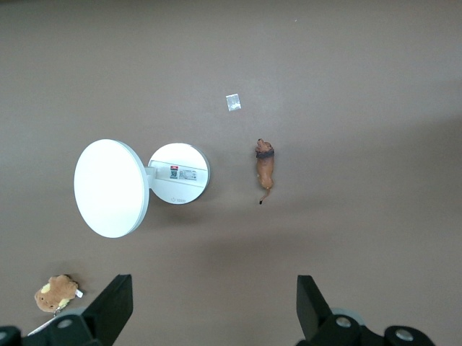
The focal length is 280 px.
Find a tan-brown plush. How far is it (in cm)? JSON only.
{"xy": [55, 295], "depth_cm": 58.5}
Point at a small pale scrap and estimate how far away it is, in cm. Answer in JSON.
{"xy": [233, 99], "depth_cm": 55.5}
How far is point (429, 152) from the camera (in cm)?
54.9
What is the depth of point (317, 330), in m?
0.11
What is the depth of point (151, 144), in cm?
57.2
